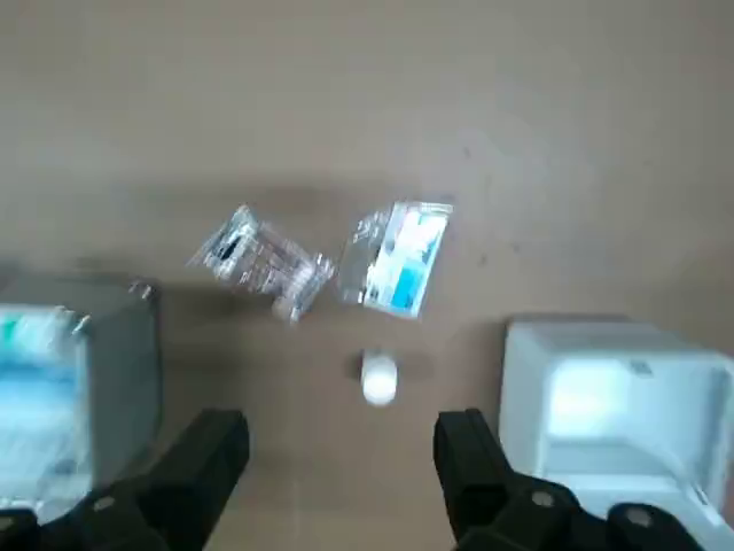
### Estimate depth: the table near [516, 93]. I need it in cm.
approximately 41.7 centimeters

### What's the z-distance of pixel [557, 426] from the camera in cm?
approximately 44.9 centimeters

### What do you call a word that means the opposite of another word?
An antonym

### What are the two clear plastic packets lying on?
A flat brown surface

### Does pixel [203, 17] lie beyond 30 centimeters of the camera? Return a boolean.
true

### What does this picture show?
It shows a flat brown surface with two clear plastic packets, a small white object and two open containers, with black gripper parts at the bottom edge.

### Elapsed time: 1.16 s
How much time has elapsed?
1.16 s

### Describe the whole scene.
Two clear plastic packets lie near the middle of a plain brown surface, with a small white rounded object just below them. An open container holding some items is at the left, and an open white container is at the right. Black gripper parts reach in from the bottom of the view.

